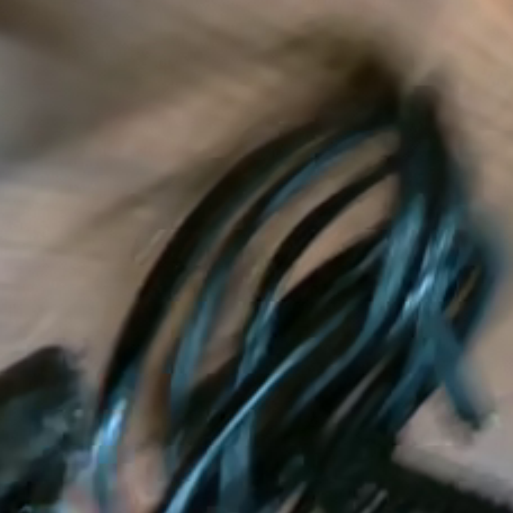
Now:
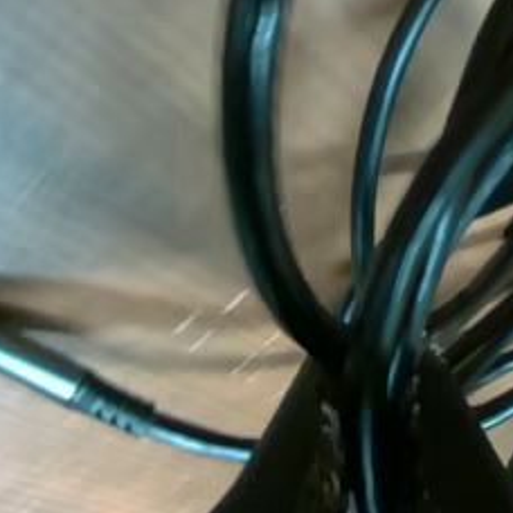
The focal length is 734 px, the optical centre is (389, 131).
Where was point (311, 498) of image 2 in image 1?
on the gripper
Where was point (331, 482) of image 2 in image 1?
on the gripper
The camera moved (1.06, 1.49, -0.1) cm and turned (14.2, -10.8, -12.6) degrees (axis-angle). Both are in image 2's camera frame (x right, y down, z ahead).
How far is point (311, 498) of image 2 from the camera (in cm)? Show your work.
In image 1: it moves with the camera, so can't triangulate
Depth by eye ≈ 6.2 cm
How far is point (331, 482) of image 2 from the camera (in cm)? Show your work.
In image 1: it moves with the camera, so can't triangulate
Depth by eye ≈ 7.4 cm
